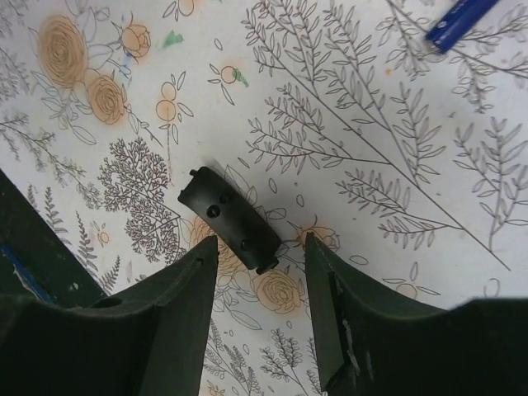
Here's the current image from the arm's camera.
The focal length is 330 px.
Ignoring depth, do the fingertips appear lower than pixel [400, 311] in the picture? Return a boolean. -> False.
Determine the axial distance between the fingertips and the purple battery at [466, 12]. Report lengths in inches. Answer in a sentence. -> The approach depth from the fingertips to the purple battery at [466, 12] is about 1.4 inches.
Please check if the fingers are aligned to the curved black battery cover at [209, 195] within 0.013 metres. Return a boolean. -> false
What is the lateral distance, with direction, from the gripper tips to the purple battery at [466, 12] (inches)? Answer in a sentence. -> Measured sideways from the fingers, the position of the purple battery at [466, 12] is 2.7 inches right.
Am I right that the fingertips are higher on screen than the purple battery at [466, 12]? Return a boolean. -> False.
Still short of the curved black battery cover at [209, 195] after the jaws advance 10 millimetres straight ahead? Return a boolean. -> true
